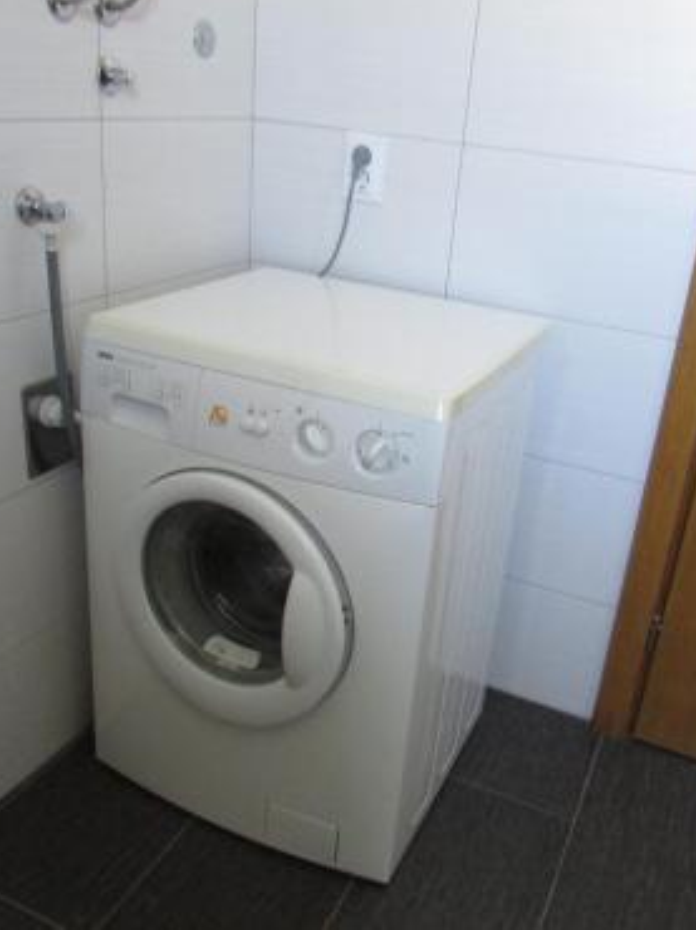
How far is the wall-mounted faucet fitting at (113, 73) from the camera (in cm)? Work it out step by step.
Edge pixels: (106, 58), (106, 94)
Physical span ~ 5.3 cm
Span in pixels = 94 - 58 = 36 px
Focal length ~ 890 px
Distance from the camera = focal length * physical span / span in pixels = 890 * 5.3 / 36 = 131.0 cm
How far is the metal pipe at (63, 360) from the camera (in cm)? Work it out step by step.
Edge pixels: (47, 229), (73, 459)
Physical span ~ 33.1 cm
Span in pixels = sqrt((73 - 47)**2 + (459 - 229)**2) = 231 px
Distance from the camera = focal length * physical span / span in pixels = 890 * 33.1 / 231 = 127.5 cm
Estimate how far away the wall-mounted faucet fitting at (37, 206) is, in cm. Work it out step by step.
Edge pixels: (14, 206), (67, 206)
Physical span ~ 7.3 cm
Span in pixels = 67 - 14 = 53 px
Distance from the camera = focal length * physical span / span in pixels = 890 * 7.3 / 53 = 122.6 cm
